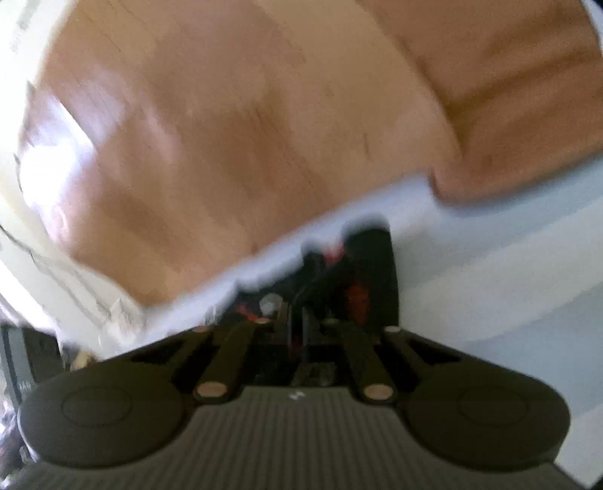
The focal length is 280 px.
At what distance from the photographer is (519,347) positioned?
0.080 meters

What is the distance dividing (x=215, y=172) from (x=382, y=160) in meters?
0.206

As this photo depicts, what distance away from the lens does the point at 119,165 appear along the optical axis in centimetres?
35.3

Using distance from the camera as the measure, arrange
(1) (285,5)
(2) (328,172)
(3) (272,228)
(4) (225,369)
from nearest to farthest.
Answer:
(4) (225,369) < (1) (285,5) < (2) (328,172) < (3) (272,228)

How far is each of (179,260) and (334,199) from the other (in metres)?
0.300

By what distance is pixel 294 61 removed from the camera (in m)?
0.235

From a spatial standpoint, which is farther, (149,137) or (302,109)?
(149,137)

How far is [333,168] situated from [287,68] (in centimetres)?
12.1

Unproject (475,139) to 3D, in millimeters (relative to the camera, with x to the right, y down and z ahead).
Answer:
(149, -90, 189)

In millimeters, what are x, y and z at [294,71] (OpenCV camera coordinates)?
(-4, -175, 242)

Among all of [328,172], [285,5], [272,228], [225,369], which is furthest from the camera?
[272,228]

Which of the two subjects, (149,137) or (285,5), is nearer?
(285,5)

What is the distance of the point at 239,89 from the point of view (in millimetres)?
267

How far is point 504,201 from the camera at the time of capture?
0.454ft

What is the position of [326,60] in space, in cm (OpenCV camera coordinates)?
(2.7, -17.8, 22.6)

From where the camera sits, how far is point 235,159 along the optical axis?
325mm

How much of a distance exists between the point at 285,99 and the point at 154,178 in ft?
0.745

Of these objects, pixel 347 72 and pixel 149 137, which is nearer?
pixel 347 72

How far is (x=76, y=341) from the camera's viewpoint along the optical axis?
0.600 metres

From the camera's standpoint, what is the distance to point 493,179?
14.6cm

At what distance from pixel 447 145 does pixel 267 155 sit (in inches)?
7.74

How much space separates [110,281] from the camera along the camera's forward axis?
57.2 centimetres

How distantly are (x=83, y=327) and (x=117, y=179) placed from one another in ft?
1.823
